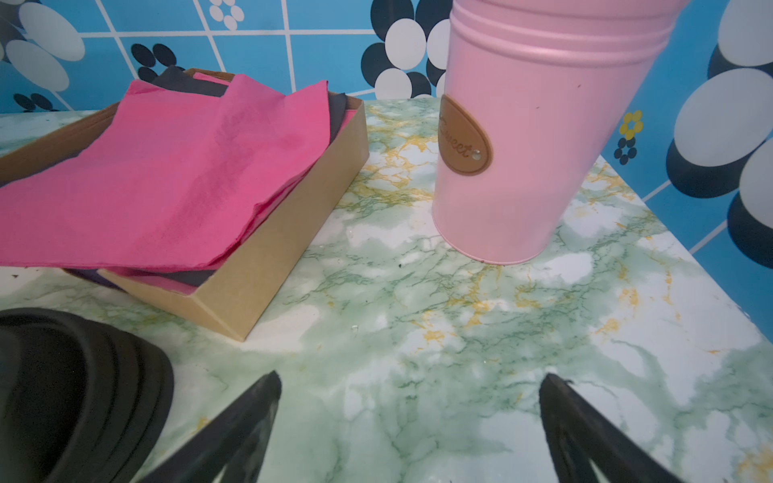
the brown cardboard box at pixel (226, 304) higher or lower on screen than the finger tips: higher
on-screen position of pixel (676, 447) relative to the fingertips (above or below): below
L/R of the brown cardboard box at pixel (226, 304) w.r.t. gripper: left
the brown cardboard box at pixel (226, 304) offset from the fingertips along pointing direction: 56 millimetres
